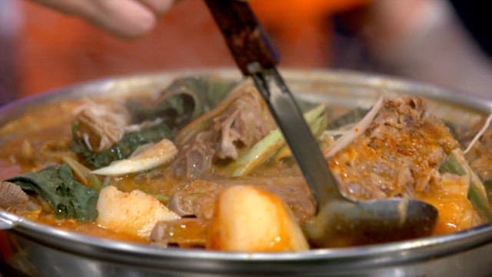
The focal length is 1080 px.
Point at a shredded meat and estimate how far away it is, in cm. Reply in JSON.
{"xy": [394, 152], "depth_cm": 73.6}
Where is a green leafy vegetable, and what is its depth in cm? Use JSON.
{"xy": [270, 145], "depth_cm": 81.4}
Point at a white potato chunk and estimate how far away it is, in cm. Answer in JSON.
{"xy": [254, 222], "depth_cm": 65.9}
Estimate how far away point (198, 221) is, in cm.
70.6
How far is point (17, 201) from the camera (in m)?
0.745
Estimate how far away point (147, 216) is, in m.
0.729
